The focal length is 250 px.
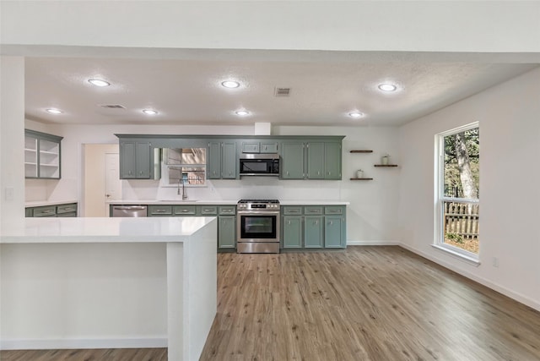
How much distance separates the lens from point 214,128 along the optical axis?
209 inches

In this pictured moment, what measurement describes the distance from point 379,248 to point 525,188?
2751 millimetres

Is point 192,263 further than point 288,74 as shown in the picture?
No

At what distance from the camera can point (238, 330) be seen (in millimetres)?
2229

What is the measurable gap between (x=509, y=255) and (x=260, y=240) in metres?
3.47

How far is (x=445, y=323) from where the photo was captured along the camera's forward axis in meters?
2.34

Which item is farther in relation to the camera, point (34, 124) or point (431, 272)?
point (34, 124)

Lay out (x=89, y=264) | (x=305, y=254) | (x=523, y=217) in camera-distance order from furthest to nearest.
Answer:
(x=305, y=254), (x=523, y=217), (x=89, y=264)

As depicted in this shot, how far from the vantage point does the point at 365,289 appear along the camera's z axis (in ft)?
10.1

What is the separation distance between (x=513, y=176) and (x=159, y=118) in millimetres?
5343

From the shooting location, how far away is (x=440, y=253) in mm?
4047

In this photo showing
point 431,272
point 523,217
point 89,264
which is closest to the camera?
point 89,264

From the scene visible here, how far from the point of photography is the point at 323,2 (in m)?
1.62

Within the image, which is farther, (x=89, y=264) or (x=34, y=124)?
(x=34, y=124)

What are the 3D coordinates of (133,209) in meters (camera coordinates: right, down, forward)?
(-2.56, 0.54, 4.75)

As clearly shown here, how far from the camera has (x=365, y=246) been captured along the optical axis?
5.24m

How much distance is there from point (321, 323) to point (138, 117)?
4.52 meters

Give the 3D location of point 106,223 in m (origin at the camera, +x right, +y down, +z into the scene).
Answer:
(-1.36, 0.36, 2.10)

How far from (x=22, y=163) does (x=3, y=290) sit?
101 cm

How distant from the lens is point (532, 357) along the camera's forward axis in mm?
1888

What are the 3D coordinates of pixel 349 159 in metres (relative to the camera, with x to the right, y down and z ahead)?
(1.70, -0.45, 5.38)

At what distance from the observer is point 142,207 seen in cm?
476

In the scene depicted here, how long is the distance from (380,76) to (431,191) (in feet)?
8.21
